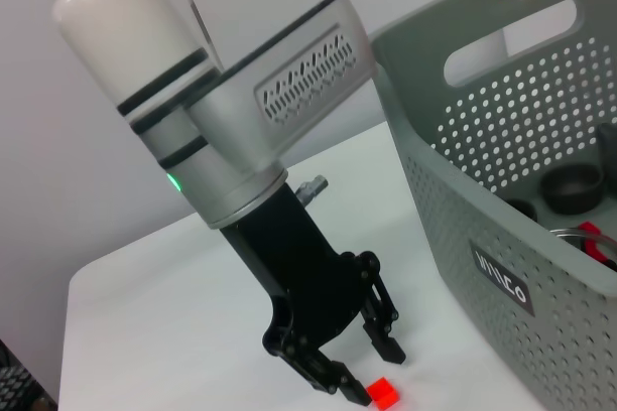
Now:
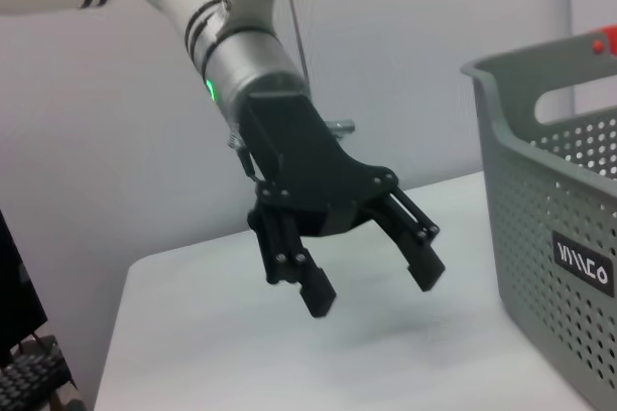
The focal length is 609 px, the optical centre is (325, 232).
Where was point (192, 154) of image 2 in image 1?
[106, 150]
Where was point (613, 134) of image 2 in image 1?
[533, 79]
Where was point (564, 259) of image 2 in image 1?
[483, 267]
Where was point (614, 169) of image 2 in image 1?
[539, 115]
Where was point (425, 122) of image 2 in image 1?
hidden
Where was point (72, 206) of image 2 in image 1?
out of view
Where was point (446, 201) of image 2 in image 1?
[382, 153]
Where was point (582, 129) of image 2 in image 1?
[498, 82]
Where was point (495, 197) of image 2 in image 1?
[413, 187]
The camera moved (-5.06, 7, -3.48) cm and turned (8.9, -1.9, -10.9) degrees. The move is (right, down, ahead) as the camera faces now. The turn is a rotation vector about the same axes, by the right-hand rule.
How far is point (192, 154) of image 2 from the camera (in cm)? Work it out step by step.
Same point in image 1: (106, 150)
Lens distortion: small
Corrected for the turn = (106, 150) rotated by (-8.9, 1.9, 10.9) degrees = (141, 208)
Parallax in y = 208 - 154 = 54 px
Pixels from centre = 208 - 232 = -24 px
Depth = (focal length · move down - pixels from centre · move ahead) / parallax = (609 · 7 - (-24) · (-3.48)) / 54 = (4263 - 83.52) / 54 = 4179.48 / 54 = 77.4 cm
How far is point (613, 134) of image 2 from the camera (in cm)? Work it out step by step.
Same point in image 1: (533, 79)
Lens distortion: small
Corrected for the turn = (533, 79) rotated by (-8.9, 1.9, 10.9) degrees = (567, 218)
Parallax in y = 218 - 134 = 84 px
Pixels from centre = 218 - 232 = -14 px
Depth = (focal length · move down - pixels from centre · move ahead) / parallax = (609 · 7 - (-14) · (-3.48)) / 84 = (4263 - 48.72) / 84 = 4214.28 / 84 = 50.2 cm
